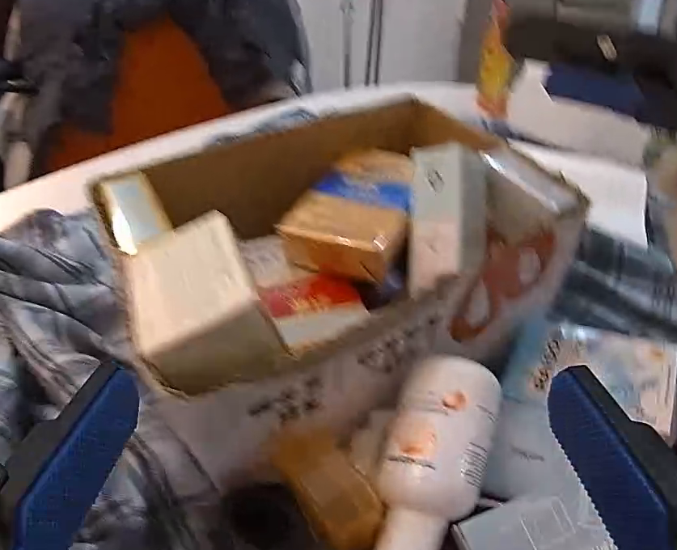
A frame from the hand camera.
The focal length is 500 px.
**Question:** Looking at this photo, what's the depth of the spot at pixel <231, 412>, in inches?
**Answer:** 6.2 inches

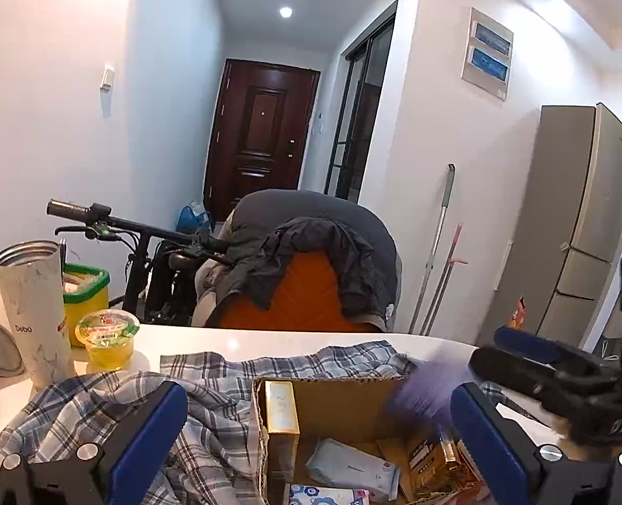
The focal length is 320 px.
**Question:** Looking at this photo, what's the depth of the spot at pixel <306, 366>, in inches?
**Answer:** 16.8 inches

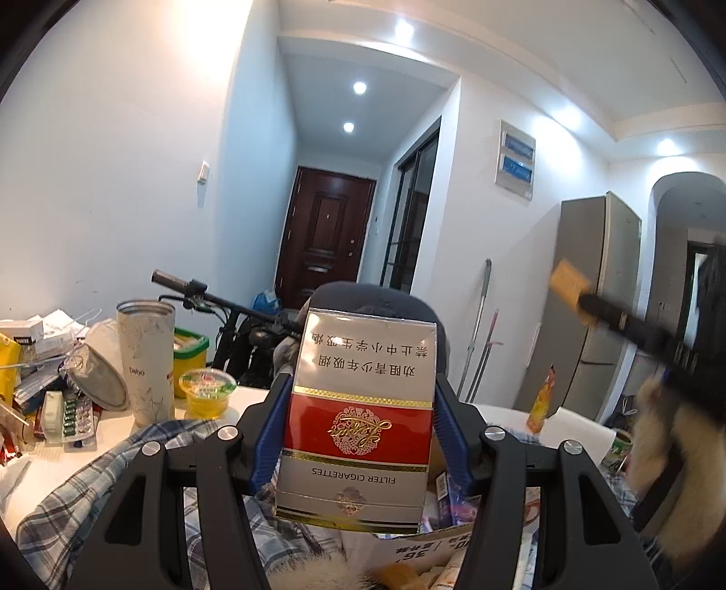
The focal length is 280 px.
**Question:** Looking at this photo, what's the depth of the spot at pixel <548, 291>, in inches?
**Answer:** 65.5 inches

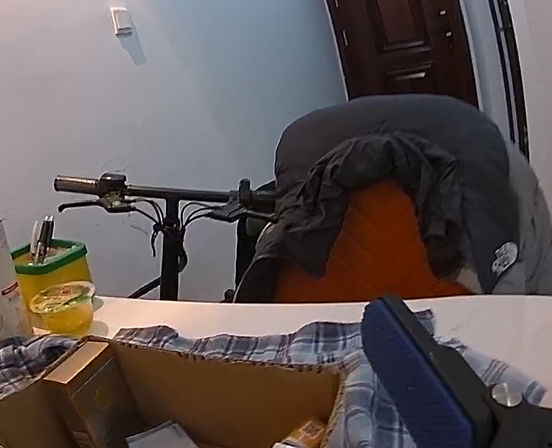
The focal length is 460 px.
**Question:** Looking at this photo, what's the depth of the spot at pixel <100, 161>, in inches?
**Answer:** 49.4 inches

